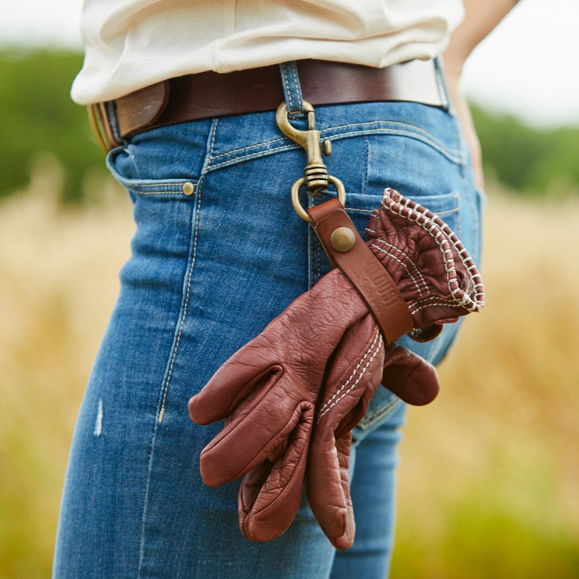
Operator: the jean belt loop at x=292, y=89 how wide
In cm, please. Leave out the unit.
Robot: 1.1
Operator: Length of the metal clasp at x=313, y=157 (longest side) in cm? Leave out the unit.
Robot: 7.7
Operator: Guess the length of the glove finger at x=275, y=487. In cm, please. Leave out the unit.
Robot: 8.9
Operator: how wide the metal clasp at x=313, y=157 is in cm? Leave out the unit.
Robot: 3.4
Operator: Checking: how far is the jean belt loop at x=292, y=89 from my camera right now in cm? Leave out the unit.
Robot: 61.8
